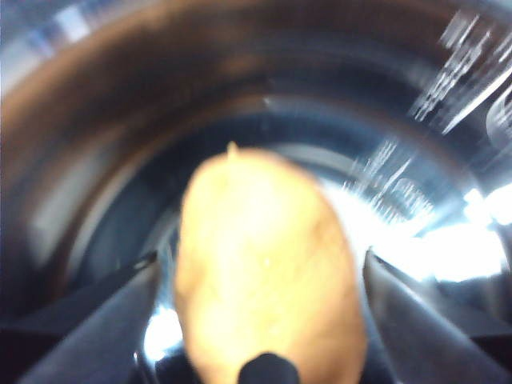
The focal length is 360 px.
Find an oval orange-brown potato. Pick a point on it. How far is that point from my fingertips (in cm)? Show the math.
Where the fingertips would meet: at (262, 260), depth: about 13.4 cm
Oval orange-brown potato: at (266, 280), depth: about 10.1 cm
Ahead = object depth - fingertip depth = 10.1 - 13.4 = -3.3 cm
Right of the fingertips: about 0.1 cm
Down from the fingertips: about -0.1 cm
Straight-line distance = sqrt(ahead^2 + right^2 + down^2) = sqrt((-3.3)^2 + 0.1^2 + (-0.1)^2) = 3.3 cm
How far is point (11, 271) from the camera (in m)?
0.115
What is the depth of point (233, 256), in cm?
10.4
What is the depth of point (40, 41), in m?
0.102
